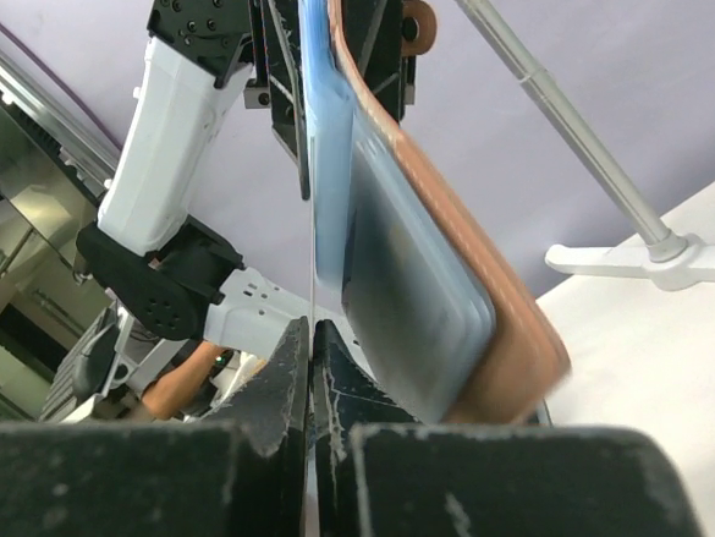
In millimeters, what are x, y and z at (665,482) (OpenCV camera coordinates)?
(19, 13, 34)

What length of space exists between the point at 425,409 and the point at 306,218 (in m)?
0.636

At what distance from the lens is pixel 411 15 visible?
223 millimetres

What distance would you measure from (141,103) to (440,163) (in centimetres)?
43.8

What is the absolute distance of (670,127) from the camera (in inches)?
25.36

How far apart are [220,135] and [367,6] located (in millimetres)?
560

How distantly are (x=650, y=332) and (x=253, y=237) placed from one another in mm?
518

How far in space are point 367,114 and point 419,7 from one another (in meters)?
0.111

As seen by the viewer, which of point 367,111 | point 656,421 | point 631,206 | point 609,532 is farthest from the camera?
point 631,206

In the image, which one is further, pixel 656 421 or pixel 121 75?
pixel 121 75

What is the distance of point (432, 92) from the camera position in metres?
0.662

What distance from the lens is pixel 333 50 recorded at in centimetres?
13.9

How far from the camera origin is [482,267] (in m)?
0.105

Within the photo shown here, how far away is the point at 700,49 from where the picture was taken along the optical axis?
60.3 centimetres

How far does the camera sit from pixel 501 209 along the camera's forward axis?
2.362 feet

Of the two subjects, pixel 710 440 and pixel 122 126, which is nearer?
pixel 710 440

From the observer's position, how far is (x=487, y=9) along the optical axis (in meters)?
0.472

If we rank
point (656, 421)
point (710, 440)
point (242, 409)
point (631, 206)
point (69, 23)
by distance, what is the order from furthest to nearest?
point (69, 23), point (631, 206), point (656, 421), point (710, 440), point (242, 409)

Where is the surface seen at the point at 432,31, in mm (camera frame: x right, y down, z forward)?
(31, -100, 226)

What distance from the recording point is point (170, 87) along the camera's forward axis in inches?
13.07

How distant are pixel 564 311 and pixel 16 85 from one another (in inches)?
30.78

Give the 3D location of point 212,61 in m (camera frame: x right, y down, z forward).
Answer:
(-0.090, -0.127, 0.319)

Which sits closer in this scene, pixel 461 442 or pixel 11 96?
pixel 461 442
